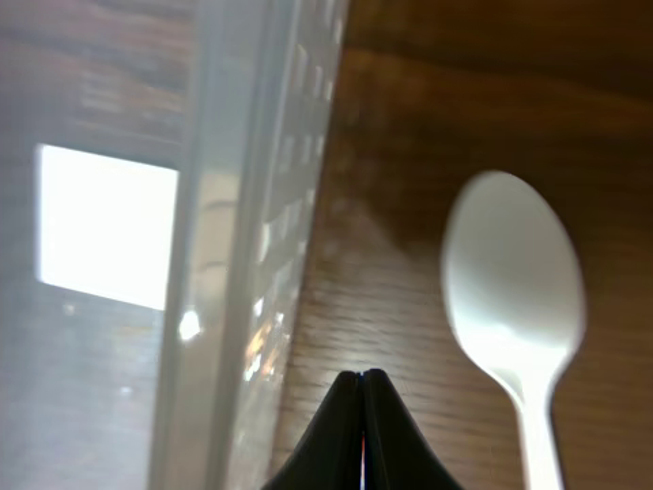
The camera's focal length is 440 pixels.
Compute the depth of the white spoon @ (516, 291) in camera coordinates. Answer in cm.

Approx. 12.6 cm.

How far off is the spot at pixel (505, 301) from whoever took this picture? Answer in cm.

Approx. 12.7 cm.

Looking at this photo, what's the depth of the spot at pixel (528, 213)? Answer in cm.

Approx. 12.0 cm.

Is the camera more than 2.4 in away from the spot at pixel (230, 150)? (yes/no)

Yes.

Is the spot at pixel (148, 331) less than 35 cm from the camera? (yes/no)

Yes.

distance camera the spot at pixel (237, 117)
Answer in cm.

Approx. 12.8 cm.

